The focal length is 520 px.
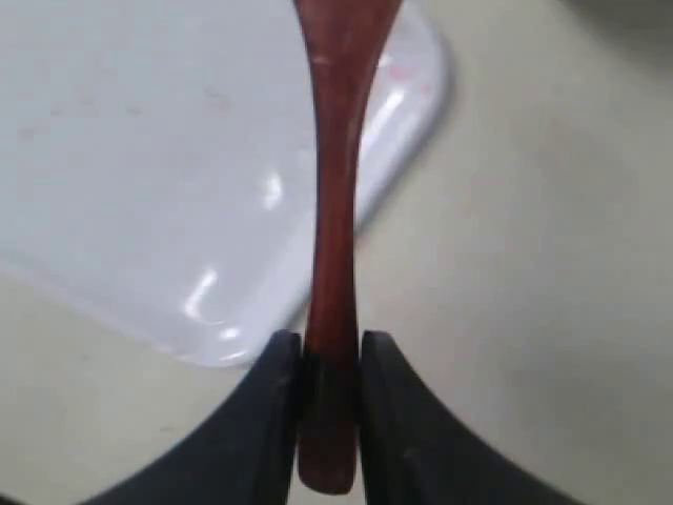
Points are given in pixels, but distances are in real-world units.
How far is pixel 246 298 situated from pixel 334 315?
14.7cm

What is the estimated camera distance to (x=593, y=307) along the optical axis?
0.27m

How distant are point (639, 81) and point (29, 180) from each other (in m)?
0.27

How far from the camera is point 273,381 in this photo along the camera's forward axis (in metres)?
0.09

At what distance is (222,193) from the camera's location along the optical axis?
8.87 inches

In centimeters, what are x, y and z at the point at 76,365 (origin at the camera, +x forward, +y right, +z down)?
(25.0, -12.4, 6.5)

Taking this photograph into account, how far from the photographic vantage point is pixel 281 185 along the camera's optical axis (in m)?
0.23

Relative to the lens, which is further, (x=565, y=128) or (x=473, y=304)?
(x=473, y=304)

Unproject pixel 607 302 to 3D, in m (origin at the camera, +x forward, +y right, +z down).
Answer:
(0.271, 0.141, 0.037)

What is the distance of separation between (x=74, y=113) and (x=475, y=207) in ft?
0.58

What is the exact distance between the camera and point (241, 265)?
0.24 meters

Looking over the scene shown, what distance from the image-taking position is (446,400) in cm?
28.5

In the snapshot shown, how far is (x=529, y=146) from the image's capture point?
0.24 metres

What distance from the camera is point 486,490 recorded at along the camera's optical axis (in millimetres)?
62

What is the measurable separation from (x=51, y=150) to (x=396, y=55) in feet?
0.48

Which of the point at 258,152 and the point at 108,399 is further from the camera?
the point at 108,399

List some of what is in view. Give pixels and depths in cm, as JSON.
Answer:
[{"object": "white rectangular tray", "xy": [126, 158], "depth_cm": 21.6}, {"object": "reddish-brown spoon", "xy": [334, 209], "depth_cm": 10.1}]

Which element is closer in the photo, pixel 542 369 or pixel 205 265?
pixel 205 265
